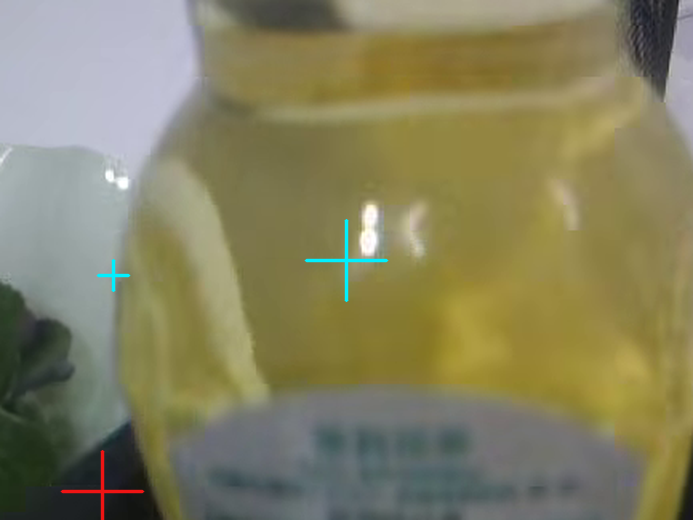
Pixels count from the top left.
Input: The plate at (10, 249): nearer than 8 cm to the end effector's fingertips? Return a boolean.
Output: False
